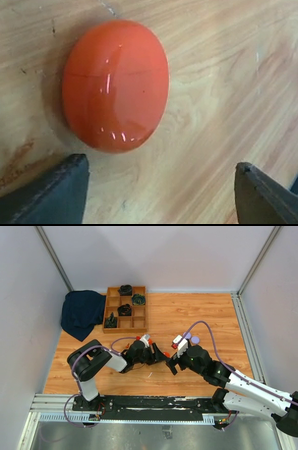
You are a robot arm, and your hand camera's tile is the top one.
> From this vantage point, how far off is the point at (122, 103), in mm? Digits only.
139
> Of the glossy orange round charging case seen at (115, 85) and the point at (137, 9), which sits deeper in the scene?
point at (137, 9)
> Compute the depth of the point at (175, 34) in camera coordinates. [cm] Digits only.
20
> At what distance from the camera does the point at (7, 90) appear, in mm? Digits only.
123
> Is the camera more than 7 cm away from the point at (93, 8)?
yep
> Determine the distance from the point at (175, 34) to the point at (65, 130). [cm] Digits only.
8
